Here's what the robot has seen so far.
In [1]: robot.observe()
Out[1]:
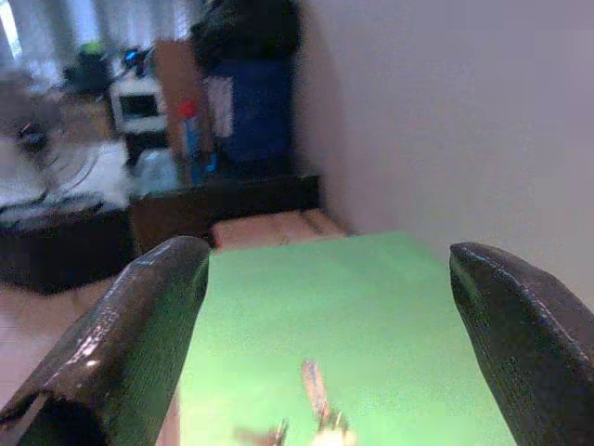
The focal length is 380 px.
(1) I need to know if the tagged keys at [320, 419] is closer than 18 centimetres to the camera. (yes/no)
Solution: No
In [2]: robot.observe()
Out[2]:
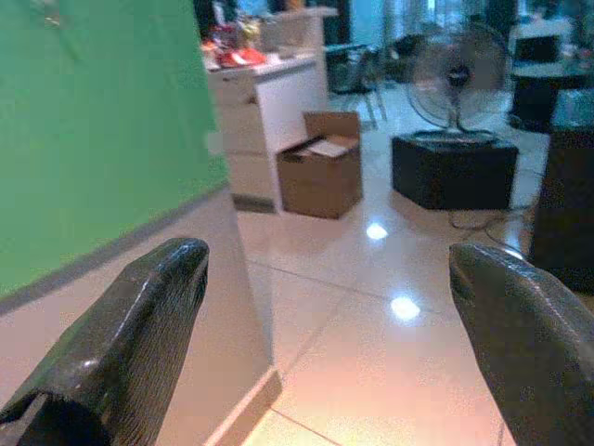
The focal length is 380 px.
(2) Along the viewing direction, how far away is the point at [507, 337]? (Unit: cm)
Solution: 7.6
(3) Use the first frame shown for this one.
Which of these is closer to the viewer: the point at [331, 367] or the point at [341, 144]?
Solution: point at [331, 367]
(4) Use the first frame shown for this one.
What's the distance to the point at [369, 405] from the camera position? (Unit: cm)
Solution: 40.2
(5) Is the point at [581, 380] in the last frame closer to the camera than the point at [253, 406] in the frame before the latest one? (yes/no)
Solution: Yes
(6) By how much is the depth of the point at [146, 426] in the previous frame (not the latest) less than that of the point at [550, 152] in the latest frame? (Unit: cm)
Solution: 95.5
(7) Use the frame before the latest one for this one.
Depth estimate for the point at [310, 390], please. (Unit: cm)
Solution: 41.3
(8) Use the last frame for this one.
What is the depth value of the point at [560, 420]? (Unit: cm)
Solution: 6.2
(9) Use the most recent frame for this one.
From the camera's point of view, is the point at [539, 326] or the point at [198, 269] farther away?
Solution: point at [198, 269]
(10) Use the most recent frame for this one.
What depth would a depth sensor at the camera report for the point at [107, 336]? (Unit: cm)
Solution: 6.1
